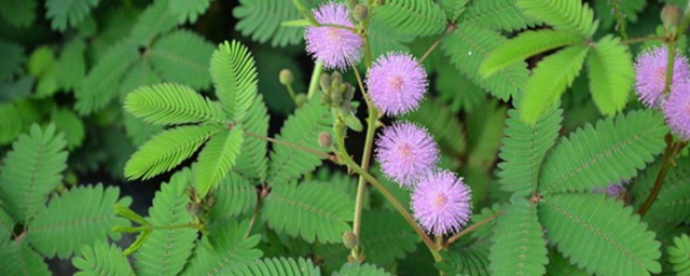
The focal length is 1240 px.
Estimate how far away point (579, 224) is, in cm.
38.9
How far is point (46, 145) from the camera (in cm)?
46.1
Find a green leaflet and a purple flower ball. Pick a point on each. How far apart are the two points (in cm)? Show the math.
Green leaflet: pixel (604, 153), depth ~ 39.3 cm
Purple flower ball: pixel (405, 152), depth ~ 38.2 cm
Difference across the image ~ 6.3 cm
Depth difference = 39.3 - 38.2 = 1.1 cm
Distance = sqrt(difference across the image**2 + depth difference**2) = sqrt(6.3**2 + 1.1**2) = 6.4 cm
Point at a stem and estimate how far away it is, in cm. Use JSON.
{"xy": [394, 204], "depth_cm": 39.6}
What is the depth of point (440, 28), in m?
0.43
